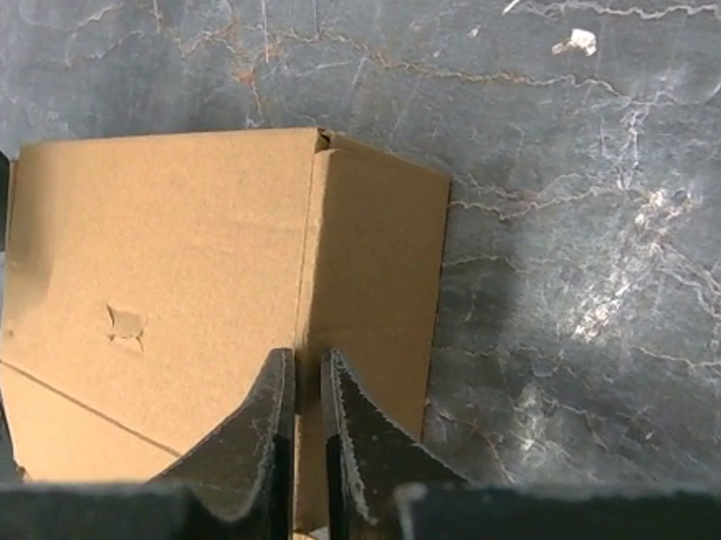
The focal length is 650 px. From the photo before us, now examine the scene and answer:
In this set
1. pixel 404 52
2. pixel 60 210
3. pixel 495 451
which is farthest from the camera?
pixel 60 210

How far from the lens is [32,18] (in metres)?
0.42

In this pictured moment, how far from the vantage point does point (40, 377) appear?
23.1cm

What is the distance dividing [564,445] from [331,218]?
0.255ft

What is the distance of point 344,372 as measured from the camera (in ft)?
0.42

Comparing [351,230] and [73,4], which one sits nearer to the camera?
[351,230]

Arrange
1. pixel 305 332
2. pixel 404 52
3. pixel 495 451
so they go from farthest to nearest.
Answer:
pixel 404 52, pixel 495 451, pixel 305 332

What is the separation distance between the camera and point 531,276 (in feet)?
0.54

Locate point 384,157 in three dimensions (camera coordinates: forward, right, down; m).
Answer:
(0.160, 0.006, -0.027)

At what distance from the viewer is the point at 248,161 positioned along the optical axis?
0.527 ft

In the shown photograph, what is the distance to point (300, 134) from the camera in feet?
0.49

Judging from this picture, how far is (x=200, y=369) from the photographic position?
0.17 metres

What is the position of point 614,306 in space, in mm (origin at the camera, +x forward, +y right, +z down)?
(150, 57, 8)

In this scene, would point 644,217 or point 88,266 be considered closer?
point 644,217

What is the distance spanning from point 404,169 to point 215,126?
0.12m

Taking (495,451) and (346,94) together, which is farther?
(346,94)

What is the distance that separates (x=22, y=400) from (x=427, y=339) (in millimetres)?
163

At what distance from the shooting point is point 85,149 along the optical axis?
0.22 metres

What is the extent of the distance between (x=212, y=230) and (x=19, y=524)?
0.14 m

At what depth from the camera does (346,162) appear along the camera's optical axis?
5.88 inches

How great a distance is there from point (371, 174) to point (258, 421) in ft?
0.25

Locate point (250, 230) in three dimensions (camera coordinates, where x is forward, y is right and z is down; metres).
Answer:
(0.159, -0.027, -0.010)

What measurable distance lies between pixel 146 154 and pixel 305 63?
6.8 centimetres
